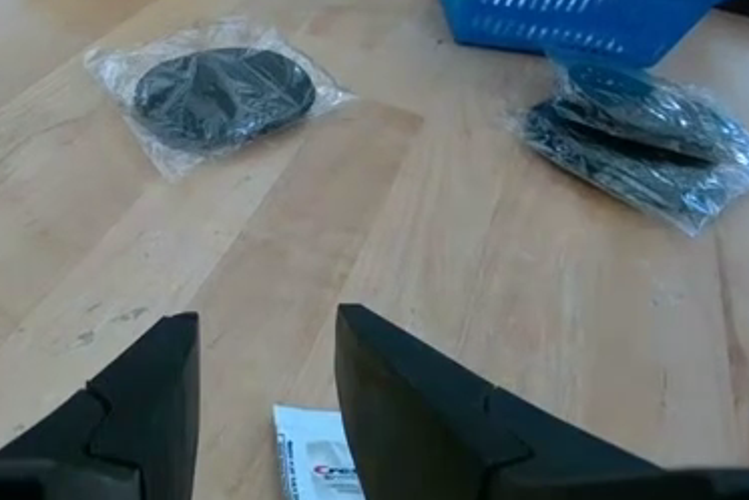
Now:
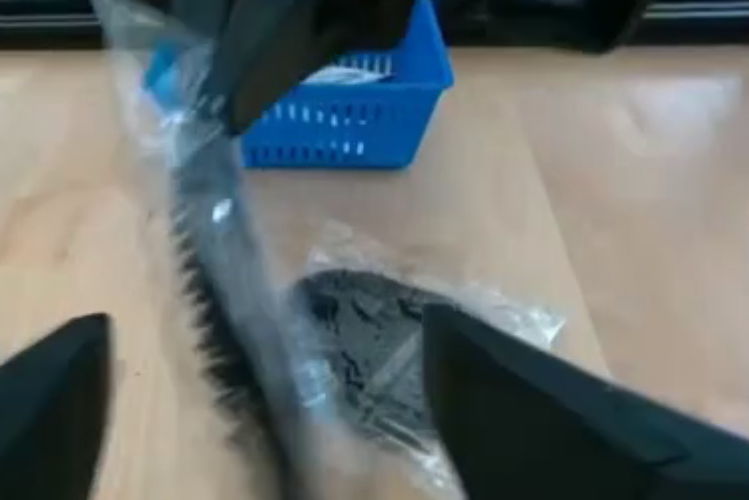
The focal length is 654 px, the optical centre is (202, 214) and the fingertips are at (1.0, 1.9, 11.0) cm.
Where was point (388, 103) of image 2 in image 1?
[656, 2]
